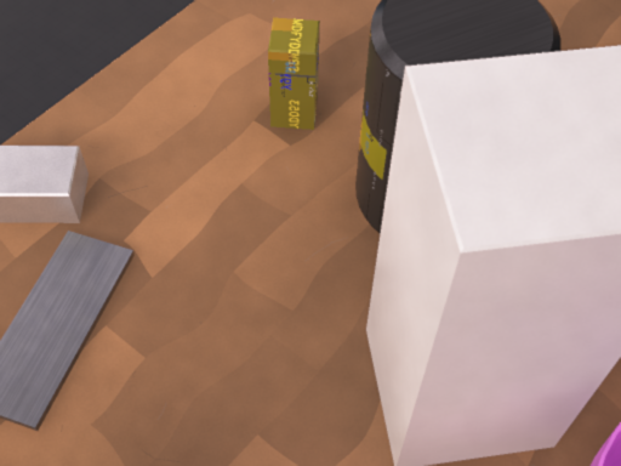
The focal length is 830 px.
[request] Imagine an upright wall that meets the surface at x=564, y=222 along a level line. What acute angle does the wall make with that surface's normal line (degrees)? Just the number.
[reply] 0
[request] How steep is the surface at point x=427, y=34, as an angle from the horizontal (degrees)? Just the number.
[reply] 0
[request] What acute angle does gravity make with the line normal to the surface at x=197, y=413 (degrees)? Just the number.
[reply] 0
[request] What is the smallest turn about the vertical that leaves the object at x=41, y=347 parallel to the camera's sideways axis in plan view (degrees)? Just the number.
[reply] 71
